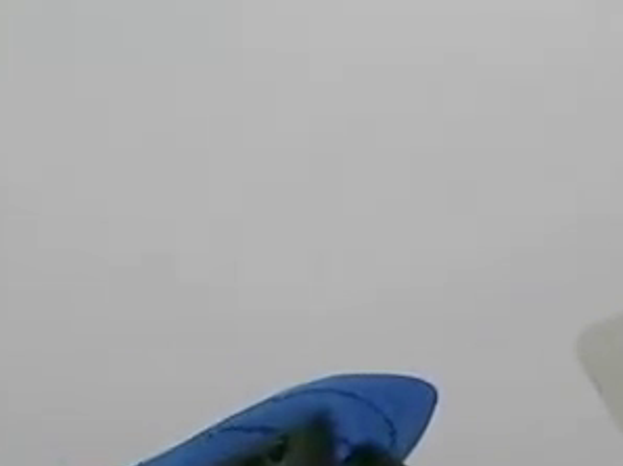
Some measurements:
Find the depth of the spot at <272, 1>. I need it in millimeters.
538 millimeters
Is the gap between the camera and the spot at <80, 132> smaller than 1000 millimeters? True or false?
True
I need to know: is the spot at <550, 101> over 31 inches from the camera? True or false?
False
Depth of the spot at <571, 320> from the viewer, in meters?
0.465 meters
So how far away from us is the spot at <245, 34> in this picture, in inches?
21.3 inches
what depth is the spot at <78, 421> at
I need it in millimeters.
568 millimeters
